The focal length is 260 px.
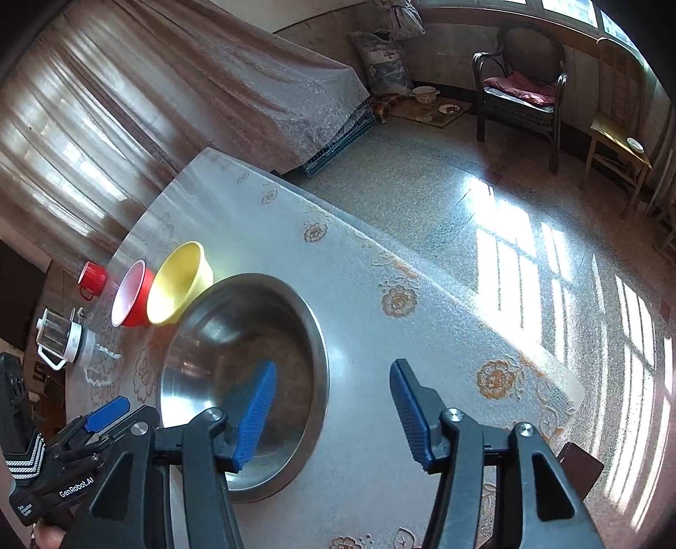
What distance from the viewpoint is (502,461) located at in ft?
0.199

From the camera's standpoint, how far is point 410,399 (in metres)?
0.087

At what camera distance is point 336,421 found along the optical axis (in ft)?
0.574

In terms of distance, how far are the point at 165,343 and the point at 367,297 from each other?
0.281 metres

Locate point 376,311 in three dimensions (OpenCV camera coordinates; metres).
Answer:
(0.034, 0.013, 0.202)

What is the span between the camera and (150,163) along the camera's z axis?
125.6 cm

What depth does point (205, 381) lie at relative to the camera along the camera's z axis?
21.8 cm

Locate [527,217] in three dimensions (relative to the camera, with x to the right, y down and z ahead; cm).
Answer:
(95.7, -37.8, 96.7)

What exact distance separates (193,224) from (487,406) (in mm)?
491

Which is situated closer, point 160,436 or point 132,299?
point 160,436

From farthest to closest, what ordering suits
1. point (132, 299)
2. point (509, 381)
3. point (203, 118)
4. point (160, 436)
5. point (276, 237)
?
point (203, 118) > point (132, 299) > point (276, 237) > point (509, 381) > point (160, 436)

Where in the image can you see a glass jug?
[59,338]

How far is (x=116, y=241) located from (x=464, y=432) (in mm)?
2091

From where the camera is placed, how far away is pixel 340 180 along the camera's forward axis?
1.564 metres

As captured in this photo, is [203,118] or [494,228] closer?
[494,228]

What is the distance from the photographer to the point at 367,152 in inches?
63.34

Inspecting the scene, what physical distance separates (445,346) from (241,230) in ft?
0.945

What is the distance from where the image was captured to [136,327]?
0.357 metres
